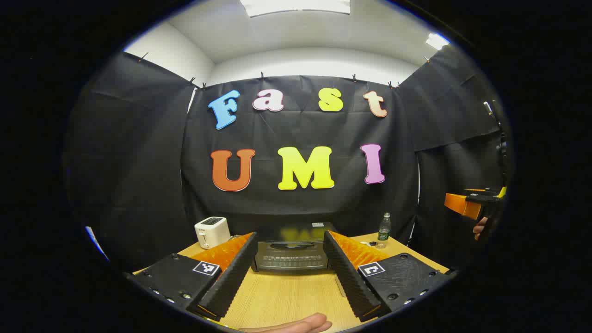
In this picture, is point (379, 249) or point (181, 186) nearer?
point (379, 249)

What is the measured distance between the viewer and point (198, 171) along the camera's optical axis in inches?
34.57

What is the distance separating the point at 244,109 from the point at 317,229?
99.8cm

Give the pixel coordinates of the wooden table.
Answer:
(286,296)

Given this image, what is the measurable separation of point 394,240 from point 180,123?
64.57 inches

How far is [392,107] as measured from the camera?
92.2 cm

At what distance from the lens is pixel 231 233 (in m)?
0.856

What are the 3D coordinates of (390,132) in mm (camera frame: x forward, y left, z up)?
(902, -729, 309)

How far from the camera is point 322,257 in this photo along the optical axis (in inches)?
16.96

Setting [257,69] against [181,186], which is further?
[257,69]

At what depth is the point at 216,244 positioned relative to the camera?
0.585 metres

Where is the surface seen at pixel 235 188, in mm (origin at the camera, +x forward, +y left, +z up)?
(904, 379, -138)

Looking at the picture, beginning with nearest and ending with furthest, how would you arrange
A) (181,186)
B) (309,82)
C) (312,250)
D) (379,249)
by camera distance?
(312,250), (379,249), (181,186), (309,82)

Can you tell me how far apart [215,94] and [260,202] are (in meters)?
1.070

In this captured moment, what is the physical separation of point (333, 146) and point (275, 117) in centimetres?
46.4

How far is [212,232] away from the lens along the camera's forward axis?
1.920ft

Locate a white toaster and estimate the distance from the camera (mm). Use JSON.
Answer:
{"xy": [211, 231], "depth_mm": 582}

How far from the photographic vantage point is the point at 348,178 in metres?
0.888

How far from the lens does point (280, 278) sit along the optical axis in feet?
1.345
